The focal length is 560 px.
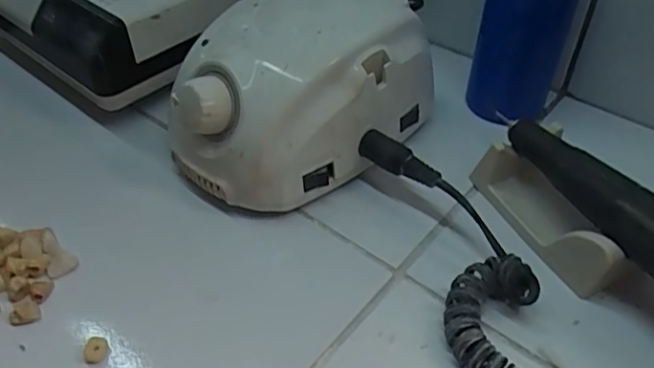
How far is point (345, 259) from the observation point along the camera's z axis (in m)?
0.290

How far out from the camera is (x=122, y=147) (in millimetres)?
332

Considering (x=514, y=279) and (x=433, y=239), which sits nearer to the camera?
(x=514, y=279)

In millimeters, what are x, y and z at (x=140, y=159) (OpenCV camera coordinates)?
(-110, -15, 328)

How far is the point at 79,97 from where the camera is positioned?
13.15 inches

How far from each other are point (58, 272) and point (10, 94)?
181mm

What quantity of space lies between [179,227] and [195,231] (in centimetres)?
1.5

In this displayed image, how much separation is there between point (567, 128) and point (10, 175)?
1.250 ft

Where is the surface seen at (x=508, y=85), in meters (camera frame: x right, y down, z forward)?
(0.114, -0.062, 0.351)

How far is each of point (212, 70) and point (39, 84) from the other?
16.7cm

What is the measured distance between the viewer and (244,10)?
0.963ft

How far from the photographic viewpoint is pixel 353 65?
0.911 ft

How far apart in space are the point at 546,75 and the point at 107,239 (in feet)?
0.978

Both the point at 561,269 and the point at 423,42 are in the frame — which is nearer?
the point at 561,269

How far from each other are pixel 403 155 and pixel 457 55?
0.136 m

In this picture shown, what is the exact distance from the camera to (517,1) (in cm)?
30.9

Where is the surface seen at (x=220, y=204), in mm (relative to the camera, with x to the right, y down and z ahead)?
(-56, 11, 295)

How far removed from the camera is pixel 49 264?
26.8cm

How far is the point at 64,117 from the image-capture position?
1.163 ft

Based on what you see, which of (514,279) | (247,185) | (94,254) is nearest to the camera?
(514,279)

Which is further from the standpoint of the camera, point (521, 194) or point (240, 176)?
point (521, 194)

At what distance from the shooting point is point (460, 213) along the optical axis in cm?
29.9

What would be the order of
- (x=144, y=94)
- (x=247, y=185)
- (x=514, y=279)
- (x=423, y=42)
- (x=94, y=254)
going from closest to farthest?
(x=514, y=279) < (x=247, y=185) < (x=423, y=42) < (x=144, y=94) < (x=94, y=254)
